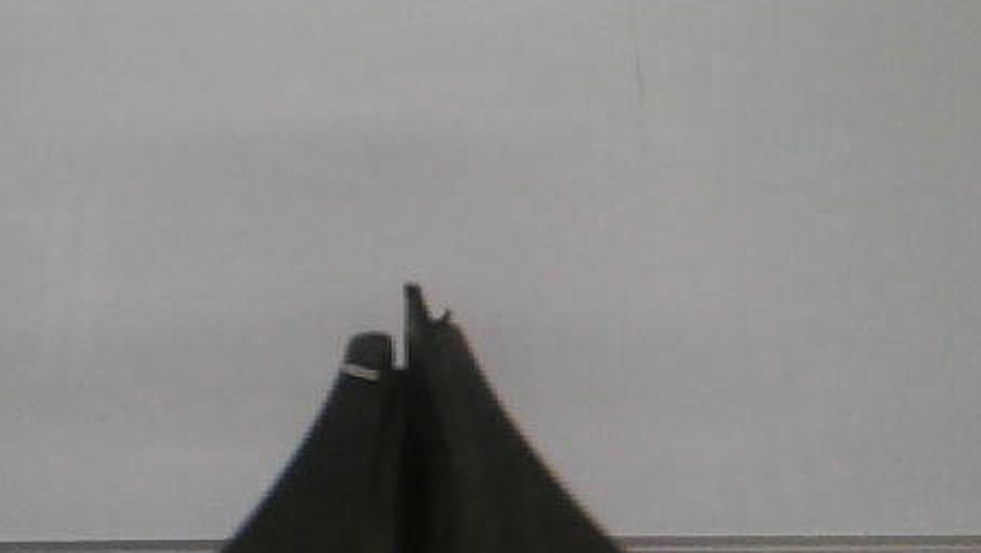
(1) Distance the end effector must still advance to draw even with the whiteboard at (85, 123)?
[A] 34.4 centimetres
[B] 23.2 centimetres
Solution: B
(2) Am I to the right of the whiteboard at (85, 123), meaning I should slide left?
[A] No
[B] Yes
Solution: B
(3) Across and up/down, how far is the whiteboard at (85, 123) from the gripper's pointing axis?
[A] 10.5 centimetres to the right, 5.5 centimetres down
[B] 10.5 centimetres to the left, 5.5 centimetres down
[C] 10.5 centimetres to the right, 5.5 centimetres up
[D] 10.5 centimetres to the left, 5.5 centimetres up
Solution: B
